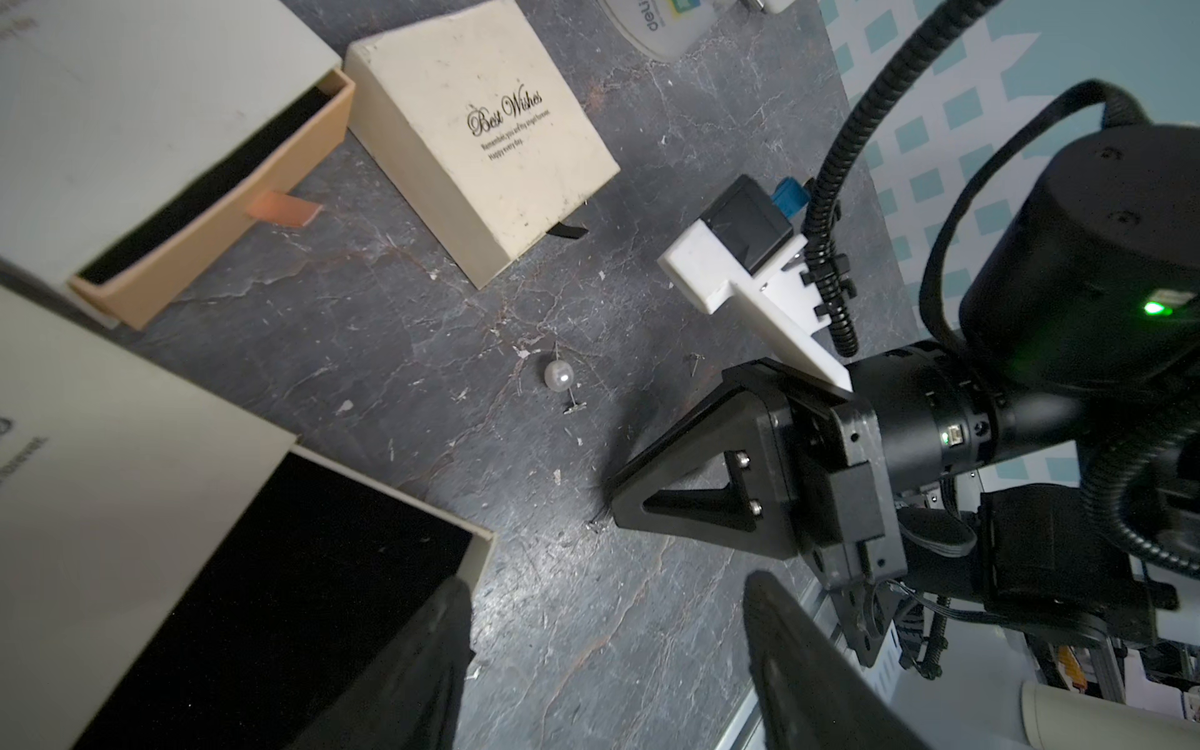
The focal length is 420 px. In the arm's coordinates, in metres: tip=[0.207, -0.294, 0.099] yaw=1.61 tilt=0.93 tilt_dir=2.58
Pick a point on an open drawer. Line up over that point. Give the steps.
Open drawer: pixel (292, 584)
Spot straight below the gripper: (469, 551)
Gap right in the image ≈ -0.056 m
Gap up in the image ≈ -0.001 m
Image right, in the arm's axes = (cos(yaw), sin(yaw)) = (cos(1.61), sin(1.61)) = (-0.039, 0.999)
Image up, in the arm's axes = (-sin(yaw), cos(yaw)) = (-0.999, -0.039)
Move = gap right * image right + gap up * image up = -0.056 * (-0.039, 0.999) + (-0.001) * (-0.999, -0.039) = (0.003, -0.056) m
Target = tip + move = (0.207, -0.294) + (0.003, -0.056) = (0.210, -0.350) m
Distance to move = sqrt(0.003^2 + (-0.056)^2) = 0.056 m
Lined up to begin with (within 0.02 m)? 0.056 >= 0.02, so no
